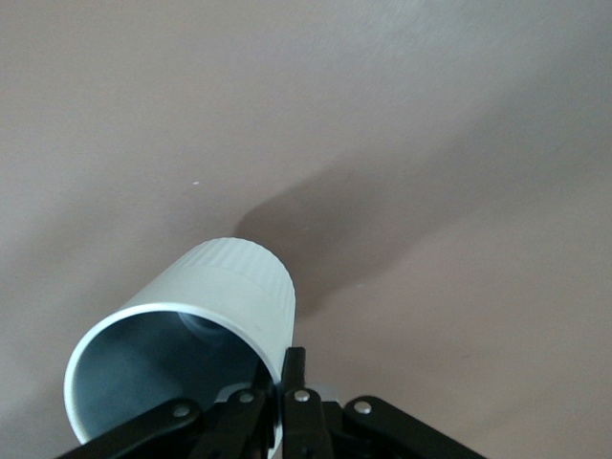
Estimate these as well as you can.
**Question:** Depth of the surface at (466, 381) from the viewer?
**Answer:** Depth: 28.7 centimeters.

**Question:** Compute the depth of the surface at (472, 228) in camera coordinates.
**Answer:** Depth: 25.3 centimeters.

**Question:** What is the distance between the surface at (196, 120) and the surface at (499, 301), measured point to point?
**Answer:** The distance is about 24.7 centimeters.

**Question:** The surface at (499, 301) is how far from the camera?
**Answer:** 26.7 centimeters.

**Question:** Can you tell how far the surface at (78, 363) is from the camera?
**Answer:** About 13.4 centimeters.

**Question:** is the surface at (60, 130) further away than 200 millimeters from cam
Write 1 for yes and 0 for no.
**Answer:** 1

